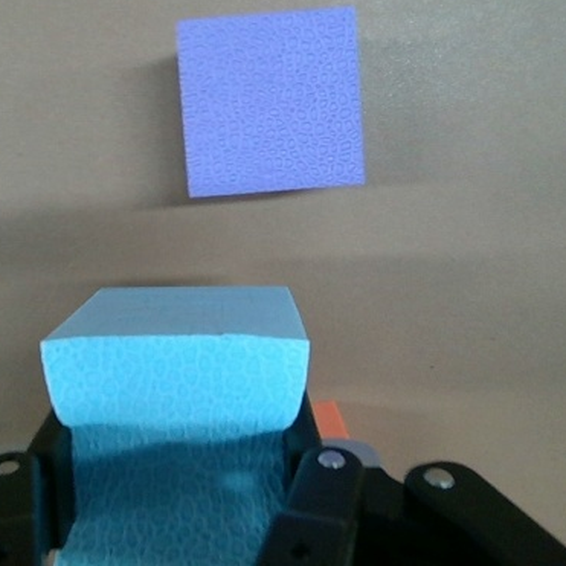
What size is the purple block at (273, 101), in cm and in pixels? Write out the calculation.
True size ≈ 5.7 cm
Endpoints: (182, 109), (360, 95)
Size in the image = √((360 - 182)² + (109 - 95)²) = 179 px
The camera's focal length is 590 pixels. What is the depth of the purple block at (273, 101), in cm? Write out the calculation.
Depth = focal length × true size / size in the image = 590 × 5.7 / 179 = 18.8 cm
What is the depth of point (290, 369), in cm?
13.1
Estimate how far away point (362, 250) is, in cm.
25.5
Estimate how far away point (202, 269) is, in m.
0.256
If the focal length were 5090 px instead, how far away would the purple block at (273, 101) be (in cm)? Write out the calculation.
Depth = focal length × true size / size in the image = 5090 × 5.7 / 179 = 162.1 cm
